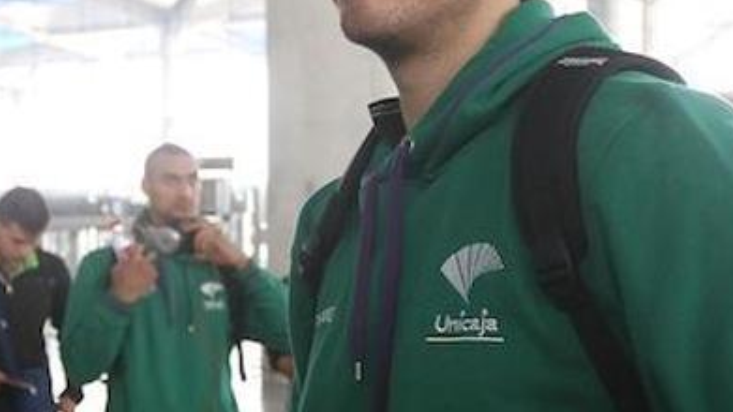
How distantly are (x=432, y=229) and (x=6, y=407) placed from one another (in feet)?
15.5

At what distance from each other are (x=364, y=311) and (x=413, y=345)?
0.27 ft

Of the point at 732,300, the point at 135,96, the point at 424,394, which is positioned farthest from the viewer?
the point at 135,96

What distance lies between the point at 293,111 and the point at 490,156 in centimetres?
1479

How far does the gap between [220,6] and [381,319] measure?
126 ft

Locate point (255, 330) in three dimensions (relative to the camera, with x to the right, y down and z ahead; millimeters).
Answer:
(-428, 481, 4831)

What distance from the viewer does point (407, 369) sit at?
1332mm

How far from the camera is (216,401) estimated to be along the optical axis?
14.6 ft

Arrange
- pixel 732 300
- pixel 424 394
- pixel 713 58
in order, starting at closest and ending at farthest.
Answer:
pixel 732 300
pixel 424 394
pixel 713 58

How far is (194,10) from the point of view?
38076mm

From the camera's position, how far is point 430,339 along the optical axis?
4.30 feet

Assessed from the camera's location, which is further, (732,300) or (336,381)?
(336,381)

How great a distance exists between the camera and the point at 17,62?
36.0 meters

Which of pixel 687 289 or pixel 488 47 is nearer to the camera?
pixel 687 289

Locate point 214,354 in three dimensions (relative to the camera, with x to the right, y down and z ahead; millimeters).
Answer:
(-563, 552, 4622)

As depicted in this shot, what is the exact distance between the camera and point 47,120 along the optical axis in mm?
34154

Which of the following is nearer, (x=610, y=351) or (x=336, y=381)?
(x=610, y=351)

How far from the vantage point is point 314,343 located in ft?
5.22

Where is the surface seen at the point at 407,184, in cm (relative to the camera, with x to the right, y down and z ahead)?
(4, -2, 141)

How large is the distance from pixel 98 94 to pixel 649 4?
60.0ft

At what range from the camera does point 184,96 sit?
33.8 meters

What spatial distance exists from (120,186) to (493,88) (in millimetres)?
30634

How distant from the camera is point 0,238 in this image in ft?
19.8
